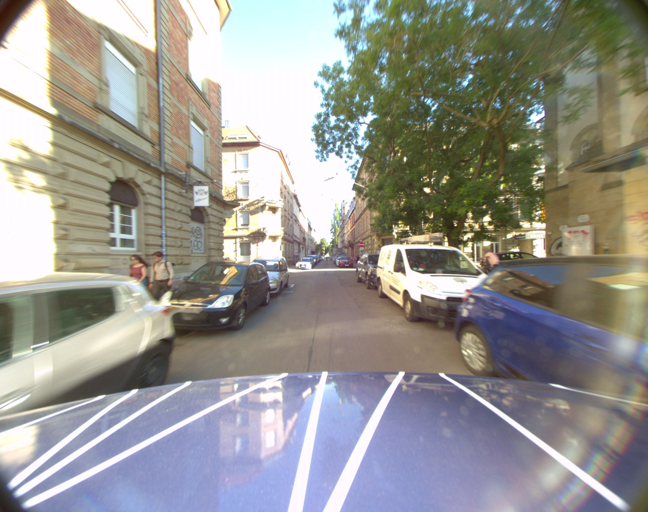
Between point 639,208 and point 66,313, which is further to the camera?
point 639,208

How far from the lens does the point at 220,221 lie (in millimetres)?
12311

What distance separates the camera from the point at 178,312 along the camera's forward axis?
4.34m

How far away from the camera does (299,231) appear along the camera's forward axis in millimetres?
49573

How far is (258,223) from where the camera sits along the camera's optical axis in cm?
2616

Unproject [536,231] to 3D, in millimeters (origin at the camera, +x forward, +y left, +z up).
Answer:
(25915, -24105, 3111)

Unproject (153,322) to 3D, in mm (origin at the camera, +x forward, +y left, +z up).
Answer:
(2750, 2076, -773)

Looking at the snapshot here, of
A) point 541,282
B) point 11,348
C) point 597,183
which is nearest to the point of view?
point 11,348

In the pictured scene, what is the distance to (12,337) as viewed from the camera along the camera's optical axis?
5.07 ft

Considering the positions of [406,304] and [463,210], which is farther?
[463,210]

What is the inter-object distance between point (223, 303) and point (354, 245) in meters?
47.1

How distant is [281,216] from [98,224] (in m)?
24.0

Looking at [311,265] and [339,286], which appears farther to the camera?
[311,265]

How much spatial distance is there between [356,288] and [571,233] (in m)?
9.51

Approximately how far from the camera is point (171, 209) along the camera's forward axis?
8.47m

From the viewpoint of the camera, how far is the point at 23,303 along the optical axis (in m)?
1.75

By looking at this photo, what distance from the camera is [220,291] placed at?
5207mm

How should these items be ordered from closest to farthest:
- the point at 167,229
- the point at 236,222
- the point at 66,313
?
the point at 66,313, the point at 167,229, the point at 236,222

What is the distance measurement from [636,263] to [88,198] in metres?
12.5

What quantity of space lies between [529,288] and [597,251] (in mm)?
10920

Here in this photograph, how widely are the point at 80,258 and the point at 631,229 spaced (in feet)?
40.3

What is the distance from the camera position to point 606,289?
64.6 inches

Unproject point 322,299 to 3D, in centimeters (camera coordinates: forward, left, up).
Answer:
(892, 13, -159)
